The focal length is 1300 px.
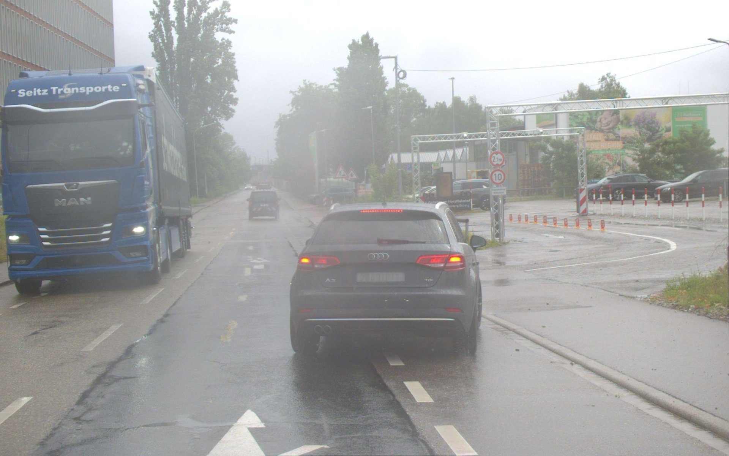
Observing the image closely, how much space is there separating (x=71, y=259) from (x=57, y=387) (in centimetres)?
1220

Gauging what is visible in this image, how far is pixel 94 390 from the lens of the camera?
10238mm

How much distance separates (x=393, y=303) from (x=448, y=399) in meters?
1.79

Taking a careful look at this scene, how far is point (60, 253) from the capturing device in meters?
22.4

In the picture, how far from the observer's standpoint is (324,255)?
11.4 meters

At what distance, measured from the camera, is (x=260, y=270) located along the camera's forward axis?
37.2 ft

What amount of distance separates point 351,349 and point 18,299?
39.1 ft

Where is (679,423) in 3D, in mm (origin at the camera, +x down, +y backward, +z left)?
(1304, -8535, -2080)

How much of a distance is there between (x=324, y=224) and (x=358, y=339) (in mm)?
1058

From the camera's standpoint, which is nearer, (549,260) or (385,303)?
(385,303)

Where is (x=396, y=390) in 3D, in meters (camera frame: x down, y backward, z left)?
(1.42, -11.15, -0.30)

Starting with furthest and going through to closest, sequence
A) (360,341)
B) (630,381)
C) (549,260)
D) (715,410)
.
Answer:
(549,260), (360,341), (630,381), (715,410)

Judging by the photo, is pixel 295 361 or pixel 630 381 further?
pixel 295 361

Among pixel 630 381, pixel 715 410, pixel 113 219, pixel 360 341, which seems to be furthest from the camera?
pixel 113 219

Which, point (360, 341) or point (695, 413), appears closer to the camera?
point (695, 413)

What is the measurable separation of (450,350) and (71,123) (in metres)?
12.8

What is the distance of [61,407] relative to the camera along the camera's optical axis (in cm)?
952

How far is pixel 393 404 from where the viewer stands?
9.26 m

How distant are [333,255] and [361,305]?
0.49 meters

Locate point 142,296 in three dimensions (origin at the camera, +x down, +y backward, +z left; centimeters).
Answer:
(113, -2008, 339)

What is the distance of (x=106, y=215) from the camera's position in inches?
884

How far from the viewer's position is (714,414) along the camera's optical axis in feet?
27.9

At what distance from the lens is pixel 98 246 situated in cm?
2225
